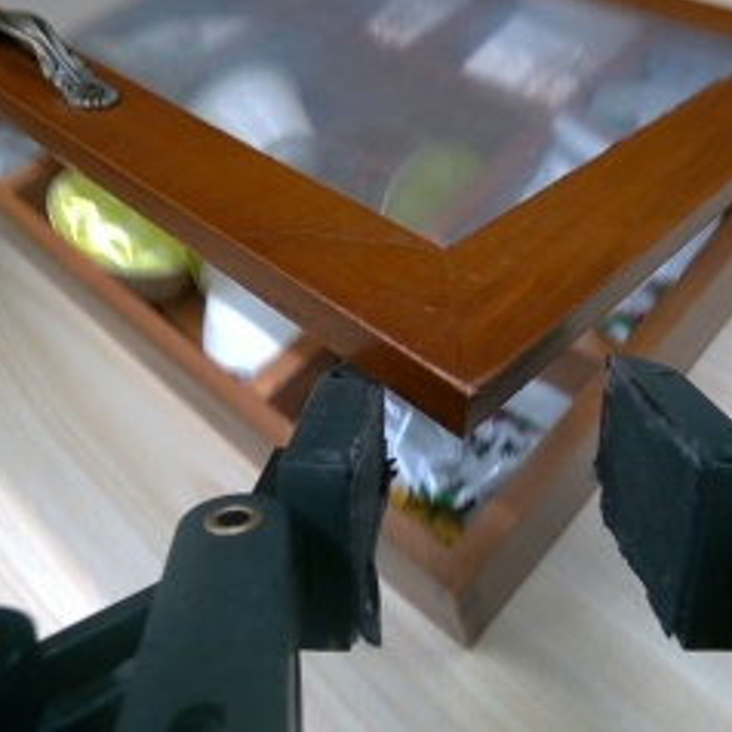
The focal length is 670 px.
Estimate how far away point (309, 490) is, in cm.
7.1
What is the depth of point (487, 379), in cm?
8.0
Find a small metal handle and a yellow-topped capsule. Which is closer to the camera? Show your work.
Small metal handle: at (38, 53), depth ~ 18.5 cm
Yellow-topped capsule: at (99, 226), depth ~ 20.6 cm
Compare the depths: 18.5 < 20.6
Closer: small metal handle
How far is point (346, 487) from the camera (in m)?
0.071
